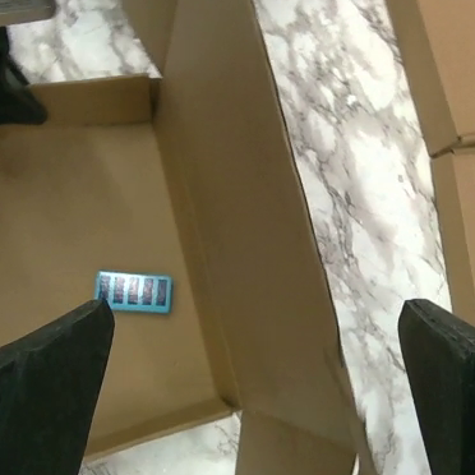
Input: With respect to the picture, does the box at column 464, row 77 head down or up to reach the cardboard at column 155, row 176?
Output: down
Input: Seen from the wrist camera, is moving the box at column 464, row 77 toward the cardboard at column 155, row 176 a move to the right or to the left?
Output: left
